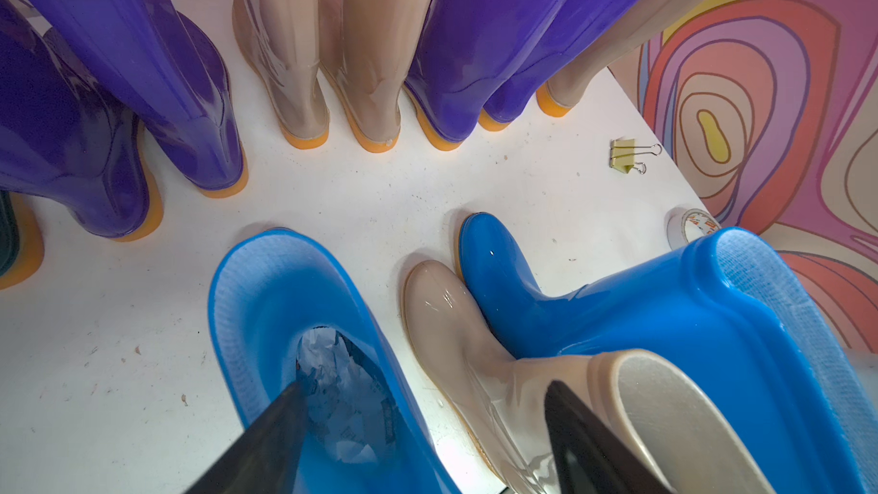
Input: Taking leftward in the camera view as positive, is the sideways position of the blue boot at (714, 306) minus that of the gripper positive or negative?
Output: negative
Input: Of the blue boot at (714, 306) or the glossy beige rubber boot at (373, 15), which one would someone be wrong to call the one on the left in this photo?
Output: the blue boot
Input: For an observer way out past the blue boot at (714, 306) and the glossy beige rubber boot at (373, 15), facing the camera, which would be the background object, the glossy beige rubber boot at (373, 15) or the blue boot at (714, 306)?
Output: the blue boot
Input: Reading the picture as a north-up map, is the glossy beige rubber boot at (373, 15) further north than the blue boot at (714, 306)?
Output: yes
